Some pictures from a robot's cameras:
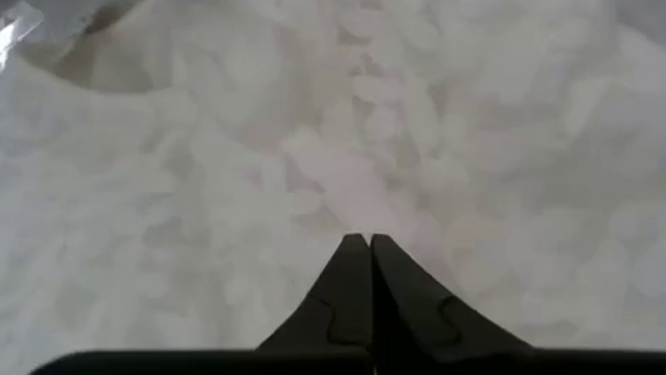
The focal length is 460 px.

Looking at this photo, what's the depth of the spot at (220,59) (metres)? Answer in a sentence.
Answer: That's 0.191 metres.
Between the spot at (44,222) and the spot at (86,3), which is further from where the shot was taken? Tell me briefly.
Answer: The spot at (86,3), I'd say.
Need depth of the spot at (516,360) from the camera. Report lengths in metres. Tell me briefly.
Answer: Roughly 0.038 metres.
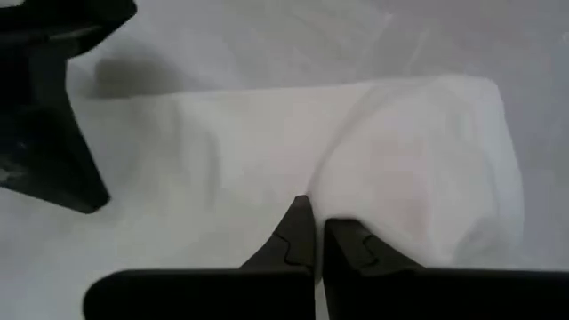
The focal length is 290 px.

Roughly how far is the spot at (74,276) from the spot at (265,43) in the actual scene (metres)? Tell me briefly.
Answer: Close to 0.189 metres.
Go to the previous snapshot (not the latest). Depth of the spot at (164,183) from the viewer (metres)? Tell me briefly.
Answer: Roughly 0.186 metres from the viewpoint.
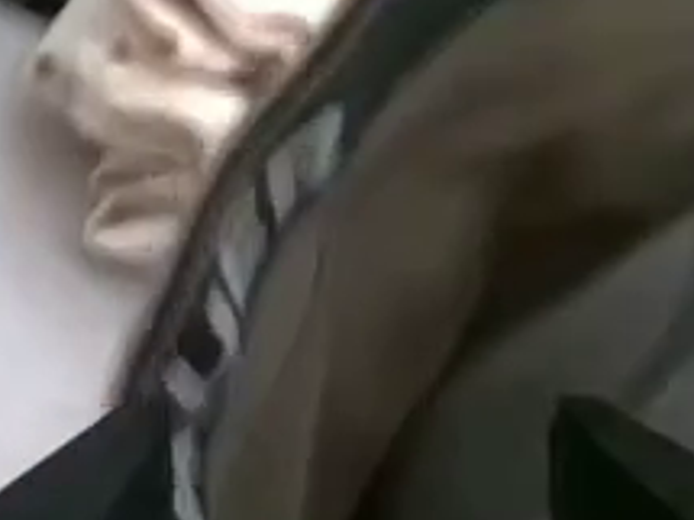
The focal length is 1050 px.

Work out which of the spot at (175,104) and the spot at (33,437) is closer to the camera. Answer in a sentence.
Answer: The spot at (33,437) is nearer.
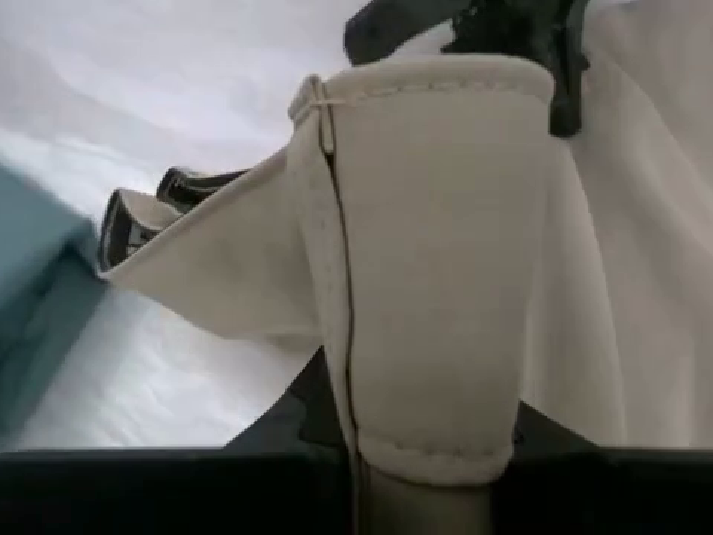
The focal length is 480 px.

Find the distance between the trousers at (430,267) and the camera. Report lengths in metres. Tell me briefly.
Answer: About 0.069 metres from the camera.
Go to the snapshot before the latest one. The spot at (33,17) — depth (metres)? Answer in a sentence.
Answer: The spot at (33,17) sits about 0.605 metres away.
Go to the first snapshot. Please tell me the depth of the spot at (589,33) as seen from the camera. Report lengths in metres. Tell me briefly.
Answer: About 0.135 metres from the camera.
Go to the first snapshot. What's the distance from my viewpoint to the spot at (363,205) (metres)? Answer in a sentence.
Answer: It's about 0.155 metres away.
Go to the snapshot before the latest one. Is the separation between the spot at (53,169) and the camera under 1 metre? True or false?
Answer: True.
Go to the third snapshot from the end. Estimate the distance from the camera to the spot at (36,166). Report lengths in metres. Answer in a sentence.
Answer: It's about 0.122 metres away.
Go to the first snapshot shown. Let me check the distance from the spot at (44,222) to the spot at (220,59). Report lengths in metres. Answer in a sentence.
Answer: My estimate is 0.111 metres.
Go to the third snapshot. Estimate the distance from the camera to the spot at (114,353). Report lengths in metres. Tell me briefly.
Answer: 0.492 metres, roughly.
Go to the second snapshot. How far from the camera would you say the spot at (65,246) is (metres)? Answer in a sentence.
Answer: I'd say 0.163 metres.
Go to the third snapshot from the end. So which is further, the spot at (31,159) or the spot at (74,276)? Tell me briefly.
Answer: The spot at (74,276), by depth.
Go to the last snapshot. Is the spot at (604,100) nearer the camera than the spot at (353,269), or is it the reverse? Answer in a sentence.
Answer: Pretty sure it's the spot at (353,269).
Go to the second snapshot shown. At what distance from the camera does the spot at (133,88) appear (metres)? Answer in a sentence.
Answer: That's 0.198 metres.
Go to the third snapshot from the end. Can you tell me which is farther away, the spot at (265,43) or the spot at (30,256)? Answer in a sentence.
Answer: The spot at (265,43), it's more distant.
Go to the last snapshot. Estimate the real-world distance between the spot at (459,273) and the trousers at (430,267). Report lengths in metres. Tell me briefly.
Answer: 0.004 metres
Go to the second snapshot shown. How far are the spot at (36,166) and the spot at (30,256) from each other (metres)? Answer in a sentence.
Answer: It's about 0.075 metres.
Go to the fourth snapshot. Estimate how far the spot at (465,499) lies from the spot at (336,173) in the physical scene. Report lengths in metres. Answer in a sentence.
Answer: It comes to 0.049 metres.
